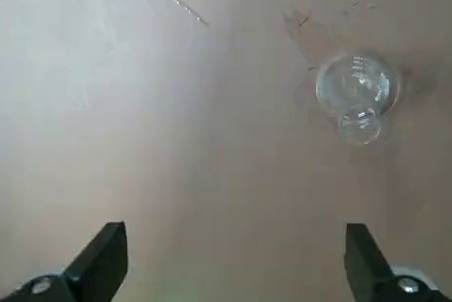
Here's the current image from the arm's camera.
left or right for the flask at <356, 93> right
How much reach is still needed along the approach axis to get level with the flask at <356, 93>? 29.9 cm
